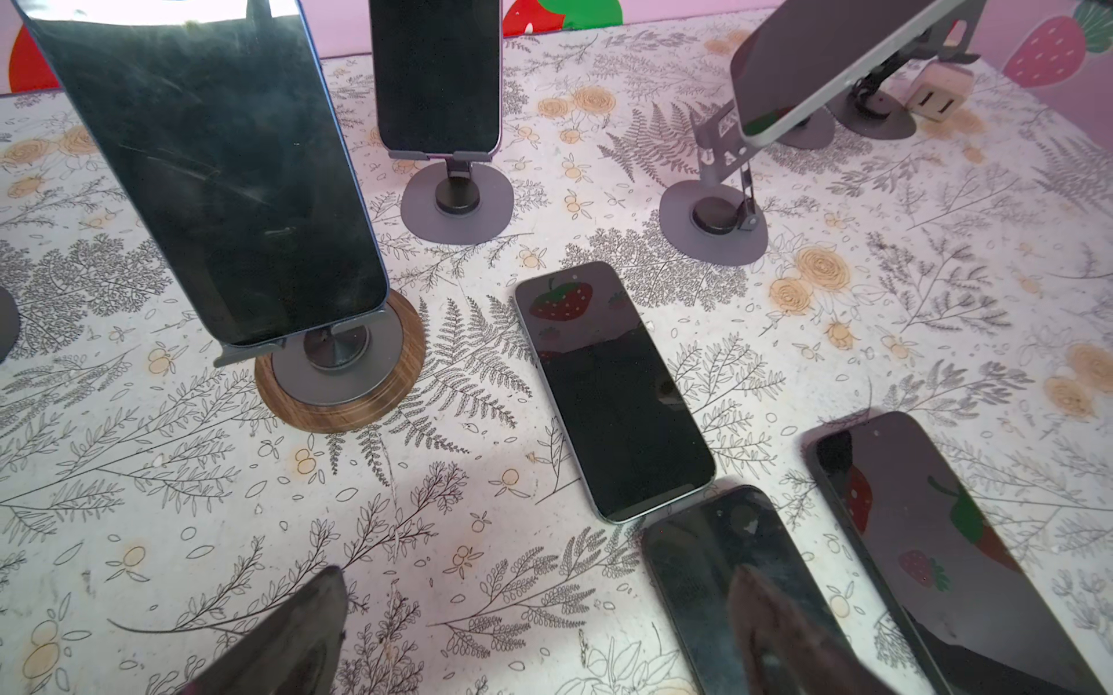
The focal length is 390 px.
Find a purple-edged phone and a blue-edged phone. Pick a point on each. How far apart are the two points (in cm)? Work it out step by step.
Purple-edged phone: pixel (434, 71), depth ≈ 21.5 cm
Blue-edged phone: pixel (211, 169), depth ≈ 13.5 cm
Offset across the image ≈ 10.4 cm
Depth offset = 21.5 − 13.5 = 8.0 cm
Total distance = √(offset across the image² + depth offset²) = √(10.4² + 8.0²) = 13.1 cm
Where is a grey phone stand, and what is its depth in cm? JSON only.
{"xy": [687, 242], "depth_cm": 28.9}
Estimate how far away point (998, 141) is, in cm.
37.1
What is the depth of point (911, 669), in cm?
18.2
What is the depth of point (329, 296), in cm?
16.5
